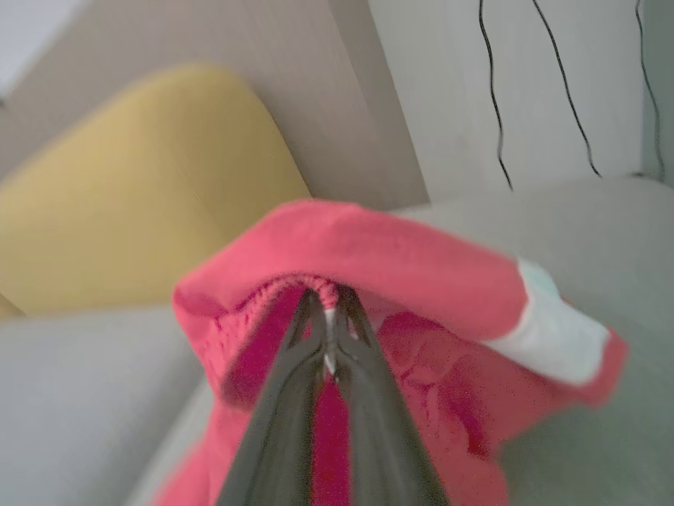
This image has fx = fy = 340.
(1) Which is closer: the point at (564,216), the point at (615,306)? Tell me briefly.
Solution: Looks like the point at (615,306).
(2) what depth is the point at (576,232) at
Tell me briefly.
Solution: Somewhere near 371 mm.
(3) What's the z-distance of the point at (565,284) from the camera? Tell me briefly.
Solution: Around 320 mm.
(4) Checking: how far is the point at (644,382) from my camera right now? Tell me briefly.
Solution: Around 226 mm.
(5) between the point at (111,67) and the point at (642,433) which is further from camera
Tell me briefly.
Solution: Looks like the point at (111,67).
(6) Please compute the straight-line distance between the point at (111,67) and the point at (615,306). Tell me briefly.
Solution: Close to 1066 mm.
